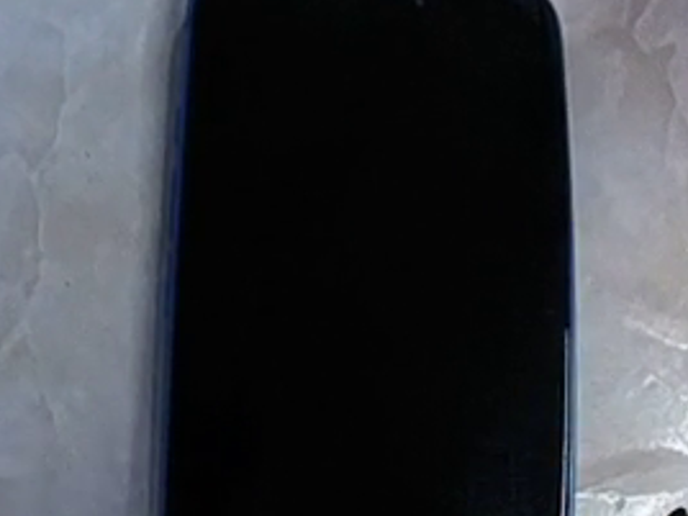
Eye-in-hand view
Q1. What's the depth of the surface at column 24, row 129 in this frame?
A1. Maybe 15.8 cm.

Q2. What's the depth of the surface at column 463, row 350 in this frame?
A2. Maybe 15.5 cm.

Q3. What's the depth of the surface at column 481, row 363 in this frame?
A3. Maybe 15.6 cm.

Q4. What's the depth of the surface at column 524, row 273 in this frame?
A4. Maybe 15.9 cm.

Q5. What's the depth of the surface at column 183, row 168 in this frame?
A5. Maybe 15.3 cm.

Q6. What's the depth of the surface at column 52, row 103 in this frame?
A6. Maybe 16.0 cm.

